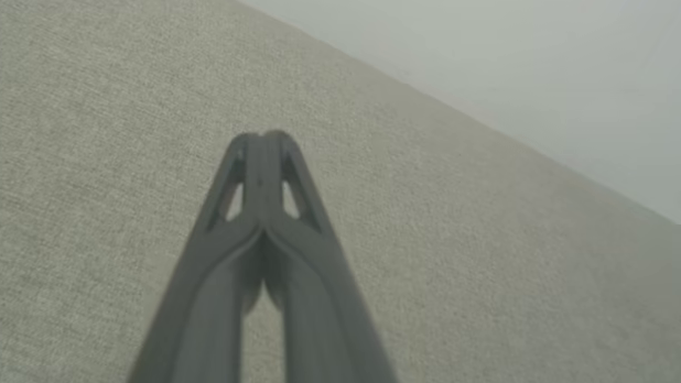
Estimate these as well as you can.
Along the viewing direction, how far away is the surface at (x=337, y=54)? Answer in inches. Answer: 18.2
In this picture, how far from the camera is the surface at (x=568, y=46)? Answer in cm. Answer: 67.7
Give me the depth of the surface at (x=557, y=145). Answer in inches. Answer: 30.8
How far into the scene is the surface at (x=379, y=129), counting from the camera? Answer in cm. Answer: 39.9
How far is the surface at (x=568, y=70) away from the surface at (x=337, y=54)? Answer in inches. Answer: 14.9
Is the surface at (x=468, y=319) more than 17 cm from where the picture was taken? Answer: yes
